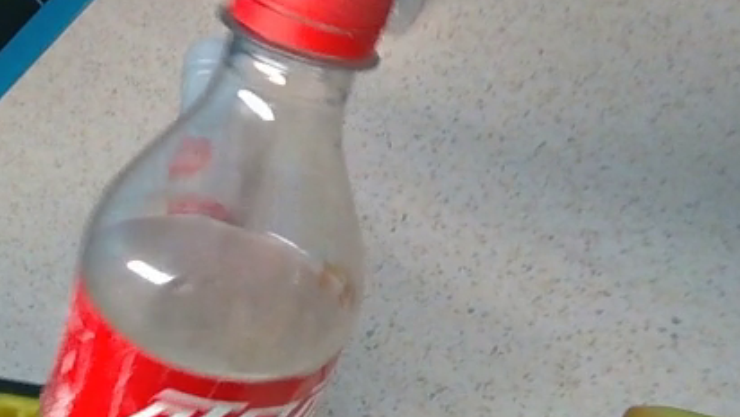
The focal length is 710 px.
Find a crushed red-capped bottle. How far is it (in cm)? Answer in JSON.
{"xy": [216, 304], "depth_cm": 14.2}
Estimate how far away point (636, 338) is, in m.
0.384
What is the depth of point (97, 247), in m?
0.148
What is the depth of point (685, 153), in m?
0.431
